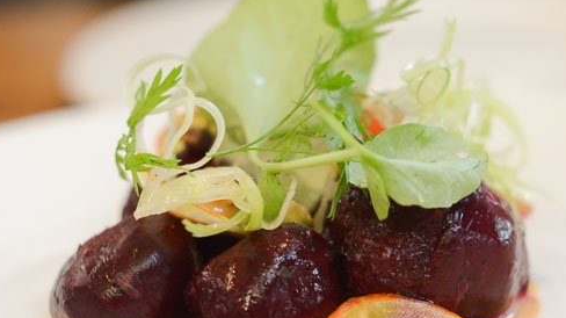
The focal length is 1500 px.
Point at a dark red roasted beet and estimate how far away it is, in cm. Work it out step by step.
Position in the image: (435, 253)
Edges: (333, 237), (525, 267)
Apparent size = √((525 − 333)² + (267 − 237)²) = 194 px
Actual size ≈ 3.9 cm
Depth = focal length × actual size / apparent size = 1500 × 3.9 / 194 = 30.2 cm
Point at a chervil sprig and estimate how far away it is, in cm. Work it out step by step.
Position in the image: (136, 117)
Edges: (133, 187), (161, 71)
Apparent size = √((161 − 133)² + (187 − 71)²) = 119 px
Actual size ≈ 2.3 cm
Depth = focal length × actual size / apparent size = 1500 × 2.3 / 119 = 29.0 cm
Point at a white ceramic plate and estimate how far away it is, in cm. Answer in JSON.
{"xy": [491, 27], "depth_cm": 57.2}
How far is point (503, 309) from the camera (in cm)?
30.7
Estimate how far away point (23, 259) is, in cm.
33.8
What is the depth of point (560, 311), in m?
0.308
